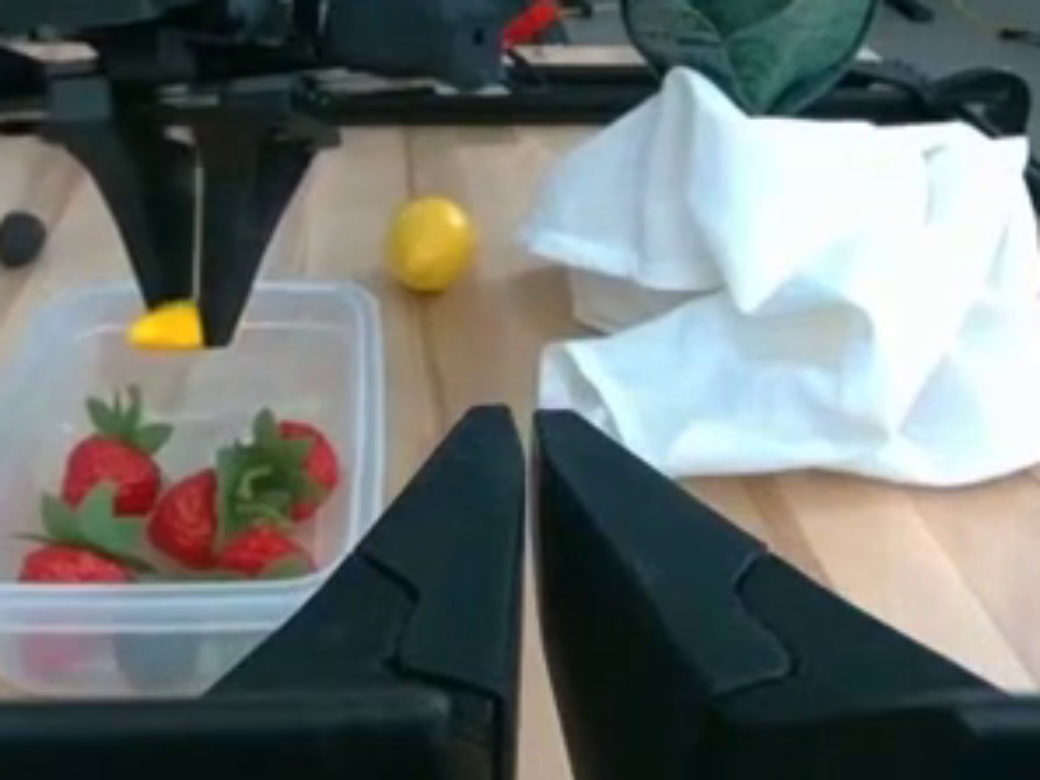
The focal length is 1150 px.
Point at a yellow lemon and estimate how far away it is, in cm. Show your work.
Pixel: (435, 236)
Edges: (432, 197), (432, 292)
Size in the image = 292 − 197 = 95 px
Real size ≈ 4.3 cm
Depth = focal length × real size ÷ size in the image = 1150 × 4.3 ÷ 95 = 52.1 cm
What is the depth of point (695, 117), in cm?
42.1
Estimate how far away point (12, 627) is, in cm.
27.8
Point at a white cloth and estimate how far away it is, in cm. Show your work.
Pixel: (803, 253)
Edges: (570, 268), (1039, 288)
Size in the image = √((1039 − 570)² + (288 − 268)²) = 469 px
Real size ≈ 17.6 cm
Depth = focal length × real size ÷ size in the image = 1150 × 17.6 ÷ 469 = 43.2 cm
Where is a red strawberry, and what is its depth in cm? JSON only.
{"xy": [110, 459], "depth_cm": 35.4}
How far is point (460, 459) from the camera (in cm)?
9.2
